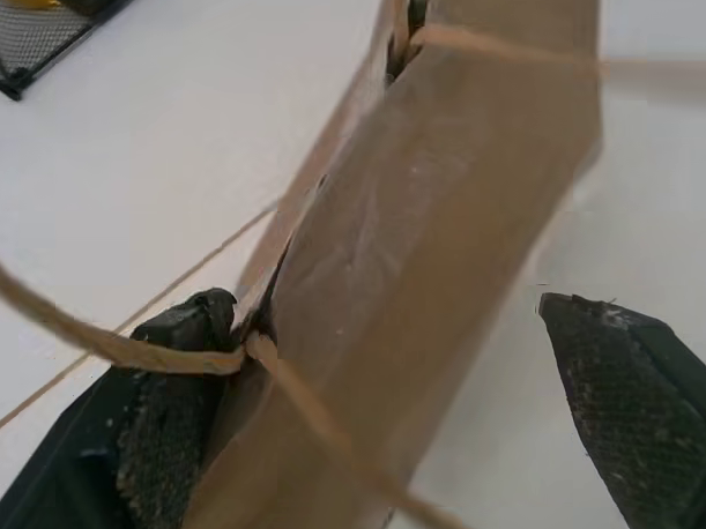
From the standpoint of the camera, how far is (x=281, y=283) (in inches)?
3.48

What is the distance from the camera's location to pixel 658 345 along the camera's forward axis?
0.228ft

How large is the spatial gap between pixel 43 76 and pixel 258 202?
19.8cm

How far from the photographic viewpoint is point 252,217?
233 millimetres

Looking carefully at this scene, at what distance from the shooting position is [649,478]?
66mm

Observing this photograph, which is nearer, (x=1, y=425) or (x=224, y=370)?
(x=224, y=370)

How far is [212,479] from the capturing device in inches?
3.30

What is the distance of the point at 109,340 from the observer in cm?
6.4

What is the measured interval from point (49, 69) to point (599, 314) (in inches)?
14.31

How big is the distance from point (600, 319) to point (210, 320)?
2.77 inches

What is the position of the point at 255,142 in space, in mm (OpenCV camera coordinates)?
(-53, -66, 248)

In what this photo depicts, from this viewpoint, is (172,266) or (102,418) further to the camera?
(172,266)

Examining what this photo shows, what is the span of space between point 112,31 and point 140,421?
329 mm

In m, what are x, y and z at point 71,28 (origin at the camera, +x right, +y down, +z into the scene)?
(-0.192, -0.161, 0.307)

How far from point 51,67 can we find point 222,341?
31.9 centimetres

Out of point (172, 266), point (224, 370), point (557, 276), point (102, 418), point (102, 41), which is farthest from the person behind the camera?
point (102, 41)

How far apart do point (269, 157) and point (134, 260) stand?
0.091 m

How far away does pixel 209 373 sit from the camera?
81 millimetres

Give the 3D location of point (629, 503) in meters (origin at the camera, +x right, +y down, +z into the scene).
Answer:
(0.044, 0.038, 0.071)

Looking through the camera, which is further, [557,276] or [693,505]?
[557,276]

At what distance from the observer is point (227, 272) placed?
0.743 feet

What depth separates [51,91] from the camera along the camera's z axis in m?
0.298

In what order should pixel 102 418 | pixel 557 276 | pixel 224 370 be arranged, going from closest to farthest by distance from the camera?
pixel 102 418
pixel 224 370
pixel 557 276
